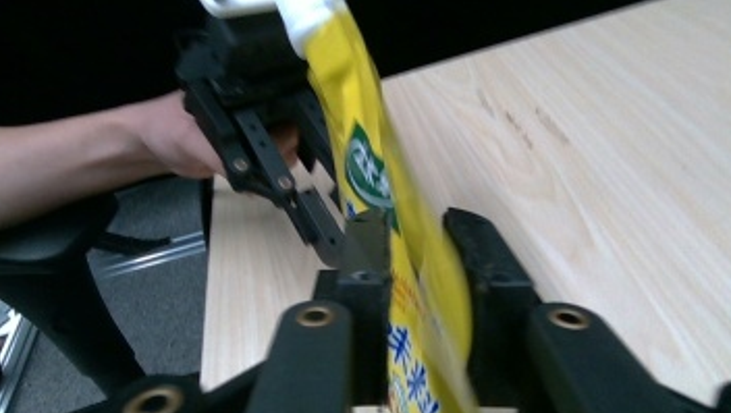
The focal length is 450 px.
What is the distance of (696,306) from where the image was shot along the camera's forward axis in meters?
0.239

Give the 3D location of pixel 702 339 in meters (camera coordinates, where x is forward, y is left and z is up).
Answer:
(0.227, -0.174, -0.068)

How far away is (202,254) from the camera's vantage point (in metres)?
1.303

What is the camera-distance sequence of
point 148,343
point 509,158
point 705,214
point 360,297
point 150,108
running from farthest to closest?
point 148,343 → point 509,158 → point 150,108 → point 705,214 → point 360,297

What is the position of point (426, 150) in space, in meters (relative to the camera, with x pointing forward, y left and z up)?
(0.379, -0.052, 0.047)

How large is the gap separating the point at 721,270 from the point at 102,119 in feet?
1.368

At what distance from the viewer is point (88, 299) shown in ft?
1.484

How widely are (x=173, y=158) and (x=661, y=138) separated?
35.3 centimetres

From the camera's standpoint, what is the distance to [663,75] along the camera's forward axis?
376mm

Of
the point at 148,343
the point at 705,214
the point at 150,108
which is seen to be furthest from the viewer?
the point at 148,343

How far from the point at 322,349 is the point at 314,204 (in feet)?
0.537

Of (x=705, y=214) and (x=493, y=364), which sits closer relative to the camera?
(x=493, y=364)

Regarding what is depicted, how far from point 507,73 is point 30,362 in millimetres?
1420

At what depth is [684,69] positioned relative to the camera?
37.5 cm

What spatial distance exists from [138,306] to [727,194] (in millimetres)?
1296

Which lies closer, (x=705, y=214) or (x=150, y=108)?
(x=705, y=214)

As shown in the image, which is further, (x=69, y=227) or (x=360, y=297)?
(x=69, y=227)

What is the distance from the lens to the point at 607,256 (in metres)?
0.272

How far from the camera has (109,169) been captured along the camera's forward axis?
34.3 cm

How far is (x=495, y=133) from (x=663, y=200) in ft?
0.437

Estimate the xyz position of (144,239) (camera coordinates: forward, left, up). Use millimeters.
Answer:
(1333, 651, -98)

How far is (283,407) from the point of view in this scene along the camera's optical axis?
5.2cm

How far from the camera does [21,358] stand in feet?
3.994
